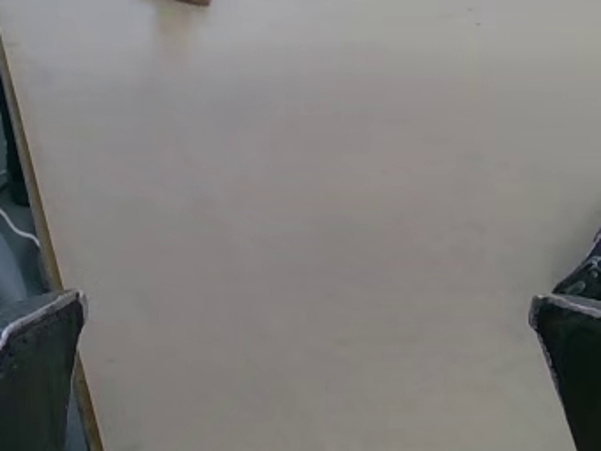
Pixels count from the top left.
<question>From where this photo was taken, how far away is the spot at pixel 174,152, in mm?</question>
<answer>~223 millimetres.</answer>
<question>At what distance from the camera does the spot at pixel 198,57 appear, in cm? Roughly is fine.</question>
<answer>~25 centimetres.</answer>
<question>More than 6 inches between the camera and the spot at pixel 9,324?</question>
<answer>Nope.</answer>
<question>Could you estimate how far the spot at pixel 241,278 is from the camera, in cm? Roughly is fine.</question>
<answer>~20 centimetres.</answer>
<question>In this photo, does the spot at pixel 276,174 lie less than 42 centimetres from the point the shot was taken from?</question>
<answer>Yep.</answer>
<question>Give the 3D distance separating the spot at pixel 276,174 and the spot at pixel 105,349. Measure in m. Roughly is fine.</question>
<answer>~0.08 metres.</answer>
